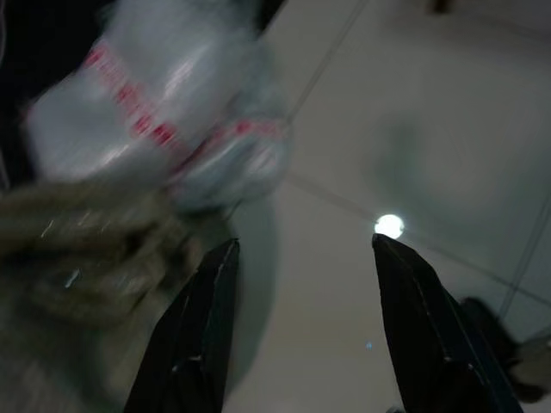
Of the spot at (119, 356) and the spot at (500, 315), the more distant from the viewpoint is the spot at (500, 315).
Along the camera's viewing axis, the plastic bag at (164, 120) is 58.0 cm out.
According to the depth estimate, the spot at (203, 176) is 69.4 cm from the camera.
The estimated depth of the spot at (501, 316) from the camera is 62.8 cm.
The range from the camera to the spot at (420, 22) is 88.9 cm.
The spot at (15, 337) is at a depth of 32.7 cm.
